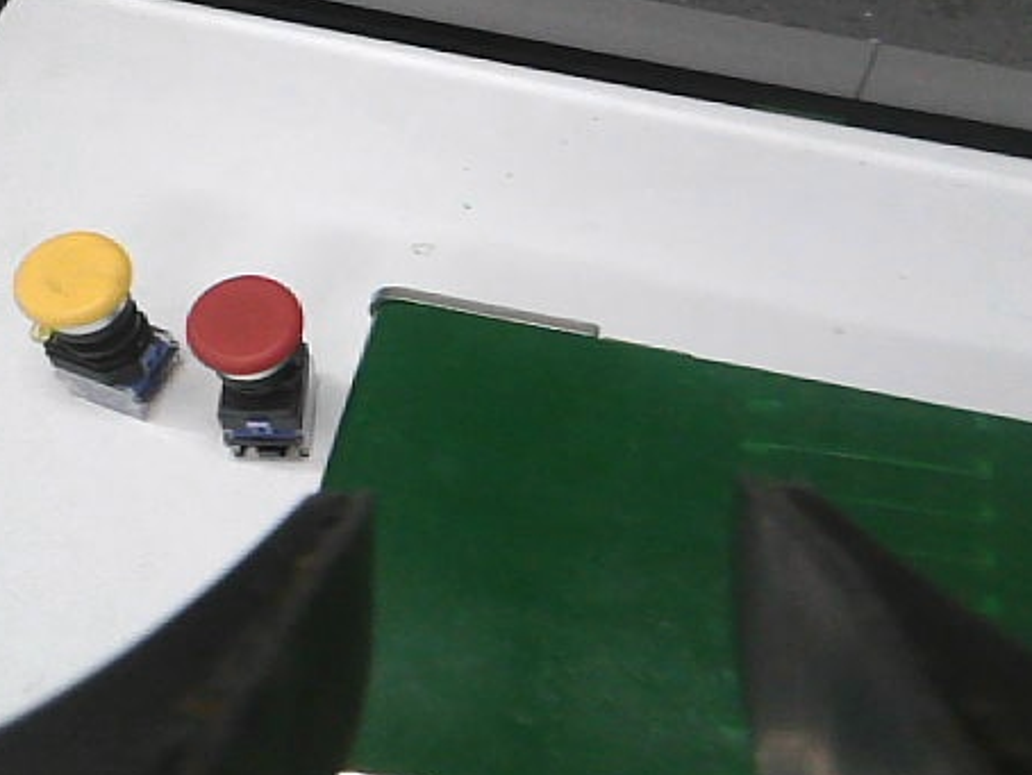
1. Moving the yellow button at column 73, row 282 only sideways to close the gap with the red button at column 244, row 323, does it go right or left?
Right.
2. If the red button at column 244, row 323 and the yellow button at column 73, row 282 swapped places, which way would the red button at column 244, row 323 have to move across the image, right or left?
Left.
